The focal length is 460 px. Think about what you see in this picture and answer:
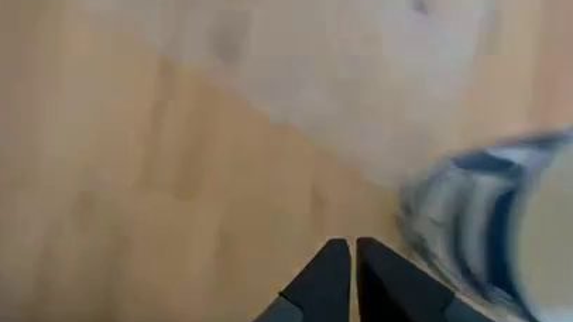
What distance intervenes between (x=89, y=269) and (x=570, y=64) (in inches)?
12.17

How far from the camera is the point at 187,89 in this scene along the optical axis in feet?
0.772

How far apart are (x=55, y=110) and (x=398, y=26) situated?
18.7 cm

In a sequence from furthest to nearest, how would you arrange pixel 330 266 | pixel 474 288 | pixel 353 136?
pixel 353 136 > pixel 474 288 > pixel 330 266

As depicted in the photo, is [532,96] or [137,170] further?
[532,96]

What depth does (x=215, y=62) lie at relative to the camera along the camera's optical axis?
0.783 ft

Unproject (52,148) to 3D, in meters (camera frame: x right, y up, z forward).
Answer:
(-0.112, 0.006, 0.221)

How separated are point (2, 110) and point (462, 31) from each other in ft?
0.819

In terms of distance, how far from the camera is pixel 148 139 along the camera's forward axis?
23.1 cm

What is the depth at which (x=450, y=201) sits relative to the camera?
194 mm

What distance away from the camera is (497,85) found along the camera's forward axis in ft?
0.909

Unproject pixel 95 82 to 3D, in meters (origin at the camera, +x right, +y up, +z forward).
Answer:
(-0.093, 0.038, 0.225)

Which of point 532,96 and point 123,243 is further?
point 532,96

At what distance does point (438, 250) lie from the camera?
0.204 meters

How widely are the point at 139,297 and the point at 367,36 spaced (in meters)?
0.186

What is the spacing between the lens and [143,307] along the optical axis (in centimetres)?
23.0

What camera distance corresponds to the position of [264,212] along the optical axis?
24.5 centimetres

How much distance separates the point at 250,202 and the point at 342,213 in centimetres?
5.2

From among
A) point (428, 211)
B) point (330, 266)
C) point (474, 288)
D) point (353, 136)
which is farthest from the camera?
point (353, 136)

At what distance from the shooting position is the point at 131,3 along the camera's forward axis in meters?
0.229

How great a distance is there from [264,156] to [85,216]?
94 millimetres

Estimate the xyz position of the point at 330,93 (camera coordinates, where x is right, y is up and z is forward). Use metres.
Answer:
(0.025, 0.037, 0.253)

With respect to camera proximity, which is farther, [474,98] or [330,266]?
[474,98]
